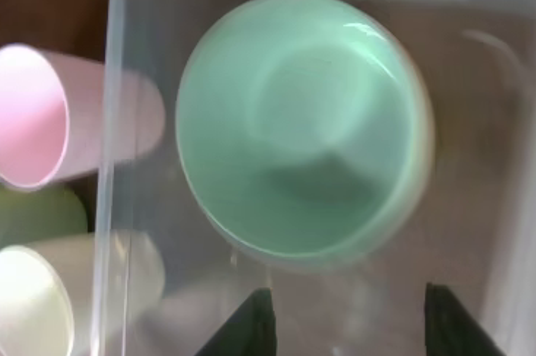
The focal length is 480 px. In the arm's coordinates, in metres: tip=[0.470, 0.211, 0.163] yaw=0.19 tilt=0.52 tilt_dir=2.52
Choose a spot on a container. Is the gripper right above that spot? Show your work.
Container: pixel (504, 194)
Where the gripper would land: (457, 189)
Offset right in the picture ≈ 0.024 m
Offset up in the picture ≈ -0.002 m
Picture right, in the arm's axes = (cos(yaw), sin(yaw)) = (cos(0.19), sin(0.19)) = (0.982, 0.189)
Picture up, in the arm's axes = (-sin(yaw), cos(yaw)) = (-0.189, 0.982)
Move = offset right × picture right + offset up × picture up = 0.024 × (0.982, 0.189) + (-0.002) × (-0.189, 0.982) = (0.024, 0.003) m
Goal = tip + move = (0.470, 0.211) + (0.024, 0.003) = (0.494, 0.214) m
Distance to move = √(0.024² + 0.003²) = 0.024 m
Lined up (within 0.02 m)? 0.024 ≥ 0.02, so no
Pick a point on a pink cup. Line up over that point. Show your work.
Pink cup: pixel (40, 85)
Where the gripper would land: (457, 189)
Offset right in the picture ≈ -0.239 m
Offset up in the picture ≈ 0.055 m
Picture right, in the arm's axes = (cos(yaw), sin(yaw)) = (cos(0.19), sin(0.19)) = (0.982, 0.189)
Picture up, in the arm's axes = (-sin(yaw), cos(yaw)) = (-0.189, 0.982)
Move = offset right × picture right + offset up × picture up = -0.239 × (0.982, 0.189) + 0.055 × (-0.189, 0.982) = (-0.245, 0.009) m
Goal = tip + move = (0.470, 0.211) + (-0.245, 0.009) = (0.225, 0.220) m
Distance to move = √((-0.245)² + 0.009²) = 0.245 m
Lined up before moving (within 0.02 m)? 0.245 ≥ 0.02, so no
